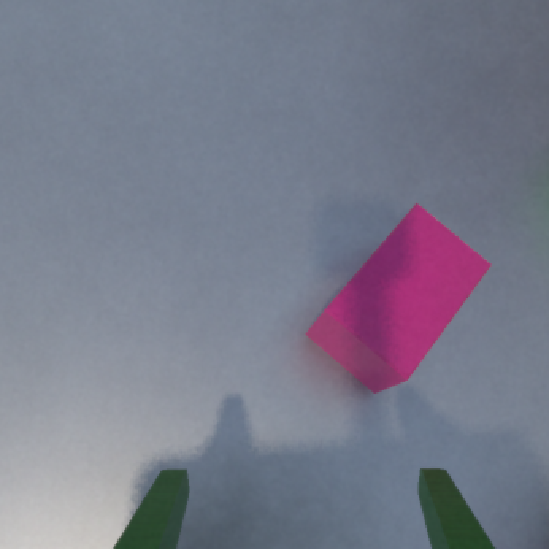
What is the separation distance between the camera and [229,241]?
22.5cm

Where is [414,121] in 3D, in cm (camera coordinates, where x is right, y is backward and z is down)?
(7.4, -26.3, -7.9)

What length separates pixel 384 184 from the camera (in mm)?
247

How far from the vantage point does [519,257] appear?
243mm

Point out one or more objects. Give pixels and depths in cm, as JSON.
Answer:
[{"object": "block", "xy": [399, 302], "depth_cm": 18.4}]

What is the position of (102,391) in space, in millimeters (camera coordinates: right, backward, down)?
(-66, -196, 46)

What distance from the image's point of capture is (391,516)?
0.193 meters

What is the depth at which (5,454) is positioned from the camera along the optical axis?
184 mm

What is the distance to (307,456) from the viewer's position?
19.7 cm

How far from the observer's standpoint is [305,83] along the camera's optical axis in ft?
0.858

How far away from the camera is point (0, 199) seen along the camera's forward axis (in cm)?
21.8
